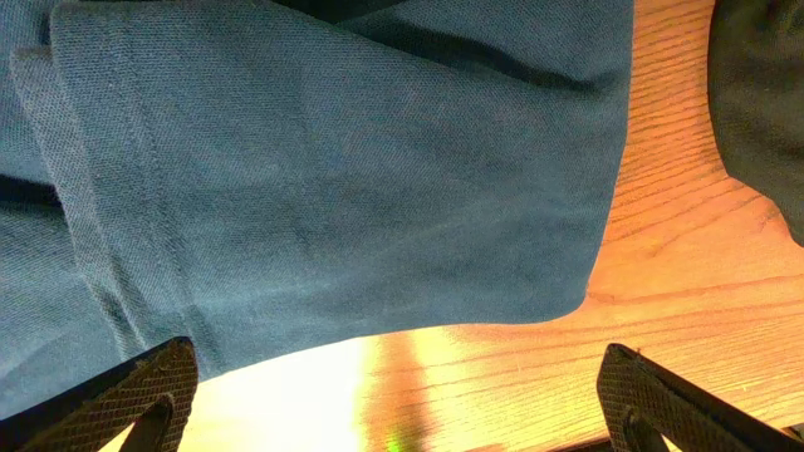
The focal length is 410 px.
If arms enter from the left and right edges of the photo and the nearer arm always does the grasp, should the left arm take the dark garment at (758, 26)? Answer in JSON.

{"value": "no"}

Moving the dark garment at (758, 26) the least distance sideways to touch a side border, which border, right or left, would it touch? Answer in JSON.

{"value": "right"}

